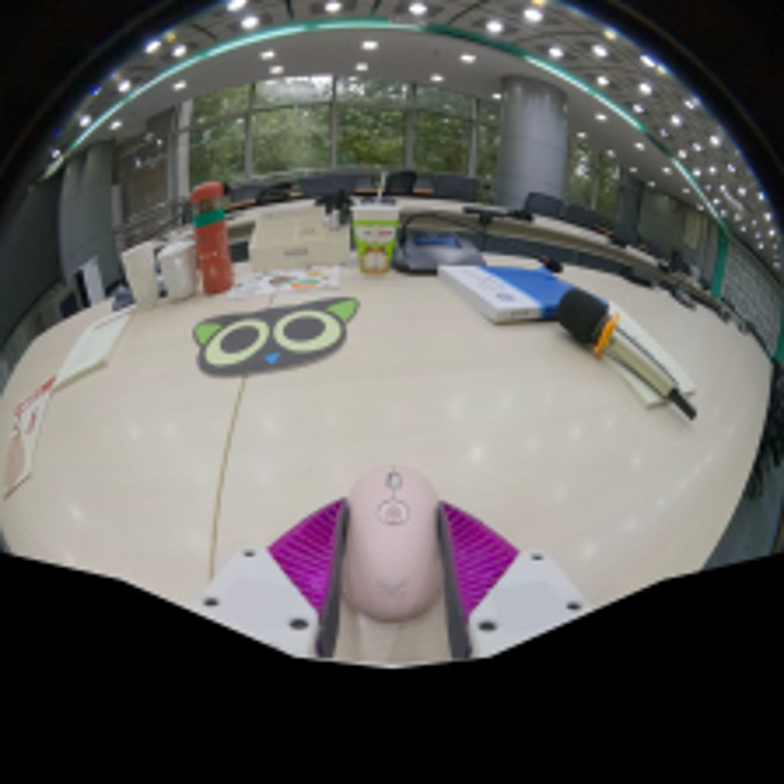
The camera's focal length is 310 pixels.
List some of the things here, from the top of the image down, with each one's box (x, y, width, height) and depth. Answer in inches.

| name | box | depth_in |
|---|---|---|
| black chair | [382, 172, 34, 24] | 92.5 |
| black chair | [434, 175, 46, 28] | 106.0 |
| red bottle | [189, 182, 45, 112] | 15.0 |
| black chair | [256, 182, 38, 24] | 83.9 |
| black chair | [525, 192, 39, 28] | 108.1 |
| black chair | [564, 203, 34, 28] | 115.7 |
| white paper cup | [354, 203, 45, 70] | 18.2 |
| black electronic device | [462, 206, 70, 22] | 60.0 |
| black electronic device | [392, 231, 94, 42] | 22.8 |
| white paper cup | [158, 242, 38, 59] | 16.4 |
| black microphone | [556, 287, 140, 133] | 13.9 |
| cat face mouse pad | [192, 298, 168, 80] | 14.1 |

